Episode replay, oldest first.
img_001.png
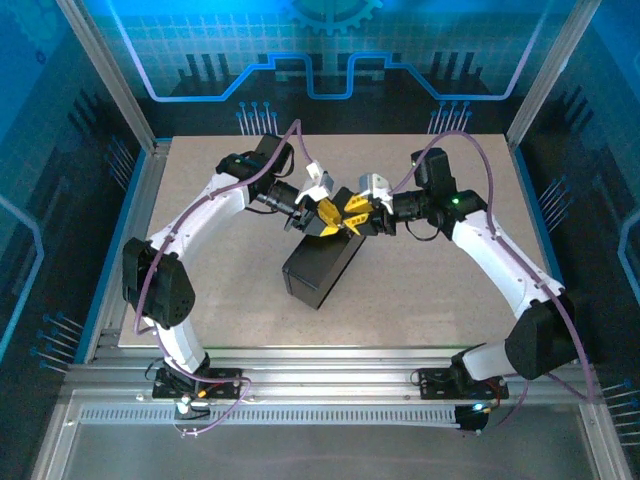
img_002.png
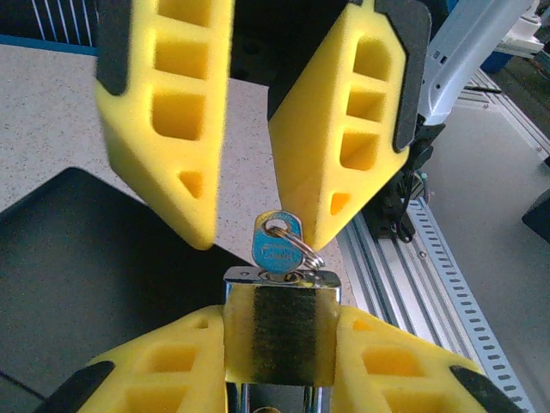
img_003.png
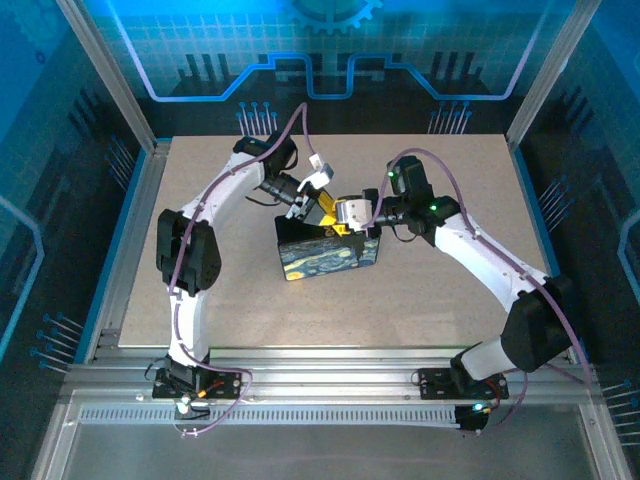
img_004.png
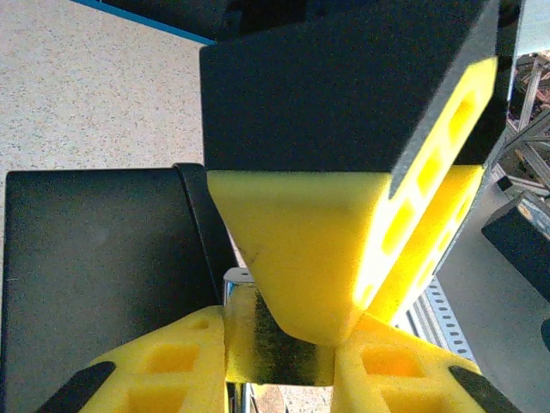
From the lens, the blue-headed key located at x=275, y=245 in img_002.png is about 8.3 cm away.
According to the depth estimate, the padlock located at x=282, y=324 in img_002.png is 8.0 cm from the camera.
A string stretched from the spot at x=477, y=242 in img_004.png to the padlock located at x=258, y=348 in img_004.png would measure 63.1 cm.
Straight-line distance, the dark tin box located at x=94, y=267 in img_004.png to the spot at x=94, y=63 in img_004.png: 42.3 cm.
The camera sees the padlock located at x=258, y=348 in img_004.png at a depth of 8.0 cm.
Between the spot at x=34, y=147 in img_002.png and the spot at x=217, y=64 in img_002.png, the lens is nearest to the spot at x=217, y=64 in img_002.png.
